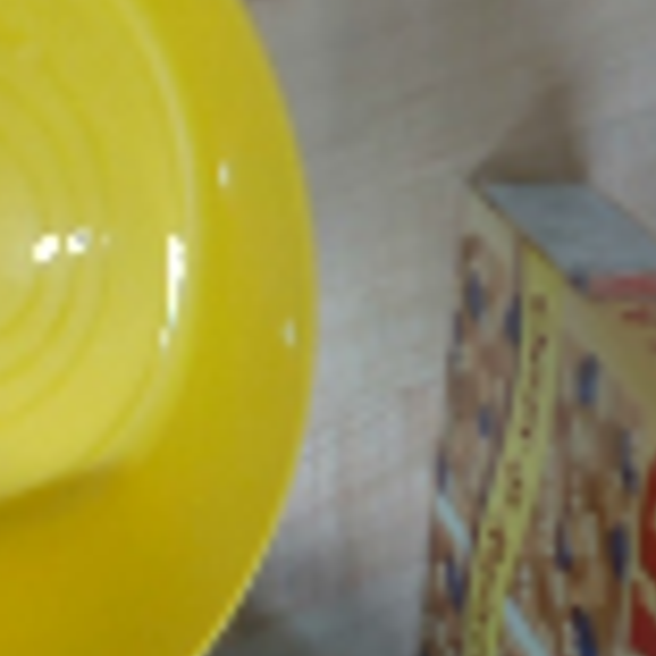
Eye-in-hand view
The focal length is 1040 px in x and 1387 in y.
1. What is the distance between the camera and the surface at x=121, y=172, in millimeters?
Approx. 215 millimeters.
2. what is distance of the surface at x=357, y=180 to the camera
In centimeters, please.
Approx. 23.2 centimeters.
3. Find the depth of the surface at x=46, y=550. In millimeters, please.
Approx. 217 millimeters.
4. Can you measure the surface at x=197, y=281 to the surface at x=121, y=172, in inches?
Approx. 0.9 inches.
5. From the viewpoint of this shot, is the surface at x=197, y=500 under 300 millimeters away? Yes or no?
Yes.
